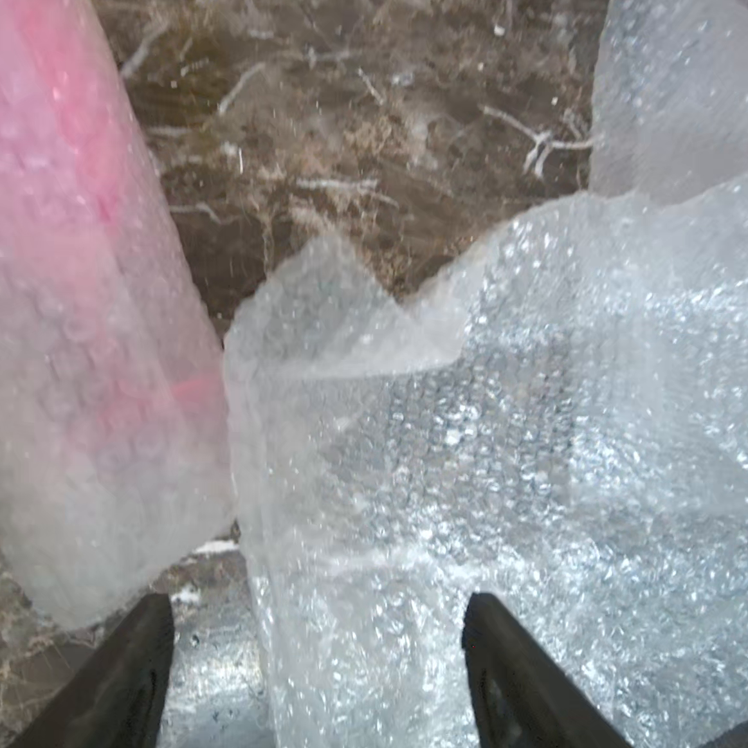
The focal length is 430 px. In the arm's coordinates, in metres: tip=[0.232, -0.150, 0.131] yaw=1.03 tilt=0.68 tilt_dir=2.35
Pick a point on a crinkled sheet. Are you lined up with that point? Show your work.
Crinkled sheet: at (574, 424)
Where the gripper would land if lowered vertically: (266, 530)
Error right in the image ≈ 0.178 m
Error up in the image ≈ 0.051 m
Image right, in the arm's axes = (cos(yaw), sin(yaw)) = (cos(1.03), sin(1.03)) = (0.515, 0.857)
Image up, in the arm's axes = (-sin(yaw), cos(yaw)) = (-0.857, 0.515)
Move = error right * image right + error up * image up = 0.178 * (0.515, 0.857) + 0.051 * (-0.857, 0.515) = (0.048, 0.179) m
Target = tip + move = (0.232, -0.150) + (0.048, 0.179) = (0.280, 0.029) m
Distance to move = sqrt(0.048^2 + 0.179^2) = 0.185 m
Lined up (within 0.02 m)? 0.185 >= 0.02, so no
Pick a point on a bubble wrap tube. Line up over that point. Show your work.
Bubble wrap tube: at (40, 289)
Where the gripper would land if lowered vertically: (266, 530)
Error right in the image ≈ -0.078 m
Error up in the image ≈ 0.081 m
Image right, in the arm's axes = (cos(yaw), sin(yaw)) = (cos(1.03), sin(1.03)) = (0.515, 0.857)
Image up, in the arm's axes = (-sin(yaw), cos(yaw)) = (-0.857, 0.515)
Move = error right * image right + error up * image up = -0.078 * (0.515, 0.857) + 0.081 * (-0.857, 0.515) = (-0.110, -0.025) m
Target = tip + move = (0.232, -0.150) + (-0.110, -0.025) = (0.122, -0.175) m
Distance to move = sqrt((-0.110)^2 + (-0.025)^2) = 0.113 m
Lined up to begin with (within 0.02 m)? 0.113 >= 0.02, so no
